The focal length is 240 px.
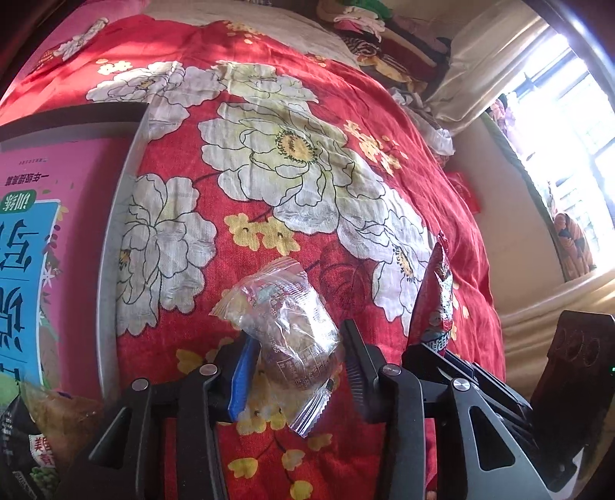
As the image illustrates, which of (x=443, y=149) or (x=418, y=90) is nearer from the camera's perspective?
(x=443, y=149)

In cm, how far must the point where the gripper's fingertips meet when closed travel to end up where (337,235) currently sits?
7.4

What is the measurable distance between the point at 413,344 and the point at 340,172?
0.523 feet

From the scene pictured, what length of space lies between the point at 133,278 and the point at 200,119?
0.15m

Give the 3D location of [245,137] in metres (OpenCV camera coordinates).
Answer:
(-0.050, -0.110, 0.182)

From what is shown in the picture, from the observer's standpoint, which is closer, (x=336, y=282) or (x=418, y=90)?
(x=336, y=282)

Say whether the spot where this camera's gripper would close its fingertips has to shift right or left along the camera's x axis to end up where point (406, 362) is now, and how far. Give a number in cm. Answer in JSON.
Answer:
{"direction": "right", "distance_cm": 6.3}

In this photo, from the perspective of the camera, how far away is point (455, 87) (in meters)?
1.00

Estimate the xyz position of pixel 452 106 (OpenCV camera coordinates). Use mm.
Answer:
(999, -1044, 1083)

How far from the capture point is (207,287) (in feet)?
0.41

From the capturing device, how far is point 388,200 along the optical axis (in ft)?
0.69

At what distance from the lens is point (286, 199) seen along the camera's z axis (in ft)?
0.56

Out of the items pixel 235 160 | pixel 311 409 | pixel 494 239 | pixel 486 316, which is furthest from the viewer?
pixel 494 239

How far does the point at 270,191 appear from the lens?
0.17m

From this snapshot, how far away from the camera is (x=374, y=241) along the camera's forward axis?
0.596ft

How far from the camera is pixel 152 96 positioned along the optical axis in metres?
0.15

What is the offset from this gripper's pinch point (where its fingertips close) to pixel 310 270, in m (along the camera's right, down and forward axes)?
(0.005, -0.030, 0.021)

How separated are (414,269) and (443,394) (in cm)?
15.5

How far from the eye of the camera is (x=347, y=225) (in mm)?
179

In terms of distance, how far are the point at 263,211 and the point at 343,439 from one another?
16.6 centimetres

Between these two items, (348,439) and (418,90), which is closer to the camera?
(348,439)

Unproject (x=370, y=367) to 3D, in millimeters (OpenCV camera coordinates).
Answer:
(25, 38, 79)

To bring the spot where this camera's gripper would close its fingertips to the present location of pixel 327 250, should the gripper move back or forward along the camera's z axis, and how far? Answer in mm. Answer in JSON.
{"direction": "forward", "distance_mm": 33}

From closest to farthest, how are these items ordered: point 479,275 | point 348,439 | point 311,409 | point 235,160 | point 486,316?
1. point 311,409
2. point 348,439
3. point 235,160
4. point 486,316
5. point 479,275

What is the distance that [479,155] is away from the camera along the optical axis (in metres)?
1.11

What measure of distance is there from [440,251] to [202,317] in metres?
0.15

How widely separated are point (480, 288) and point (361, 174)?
0.903 ft
